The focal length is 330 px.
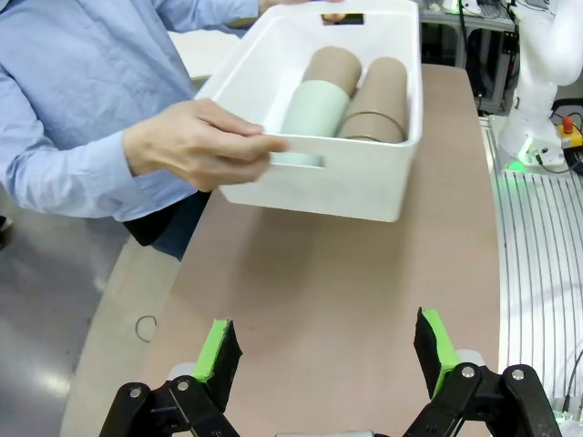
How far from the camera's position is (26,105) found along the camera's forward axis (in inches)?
15.02

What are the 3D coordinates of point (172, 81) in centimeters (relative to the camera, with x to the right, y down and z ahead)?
(-24.5, -29.2, 60.3)

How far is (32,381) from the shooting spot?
1.47m

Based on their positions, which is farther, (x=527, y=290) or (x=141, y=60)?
(x=527, y=290)

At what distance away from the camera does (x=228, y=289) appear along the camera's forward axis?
1.934 ft

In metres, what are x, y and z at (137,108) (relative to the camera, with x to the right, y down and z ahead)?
(-0.292, -0.217, 0.549)

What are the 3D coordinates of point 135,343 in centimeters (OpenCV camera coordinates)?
(-83.6, 63.8, 154.4)

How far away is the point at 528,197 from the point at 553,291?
270 millimetres

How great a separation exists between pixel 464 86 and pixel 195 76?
0.92 meters

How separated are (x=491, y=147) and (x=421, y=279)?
1.872 ft

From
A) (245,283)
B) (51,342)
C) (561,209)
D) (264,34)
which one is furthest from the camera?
(51,342)

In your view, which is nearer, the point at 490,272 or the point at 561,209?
the point at 490,272

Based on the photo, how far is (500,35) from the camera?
4.591ft

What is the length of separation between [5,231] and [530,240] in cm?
383.8

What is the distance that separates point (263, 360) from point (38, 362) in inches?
79.82

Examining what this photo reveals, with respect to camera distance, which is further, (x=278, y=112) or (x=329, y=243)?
(x=329, y=243)

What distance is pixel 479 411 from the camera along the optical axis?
83 millimetres

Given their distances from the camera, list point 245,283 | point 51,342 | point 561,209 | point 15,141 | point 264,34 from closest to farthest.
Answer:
1. point 15,141
2. point 264,34
3. point 245,283
4. point 561,209
5. point 51,342

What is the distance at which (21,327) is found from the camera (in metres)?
1.72

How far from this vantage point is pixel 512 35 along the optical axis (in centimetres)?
133.2

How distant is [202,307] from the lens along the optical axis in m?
0.58

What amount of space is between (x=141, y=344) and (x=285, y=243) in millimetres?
1341

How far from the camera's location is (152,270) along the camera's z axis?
1.80m
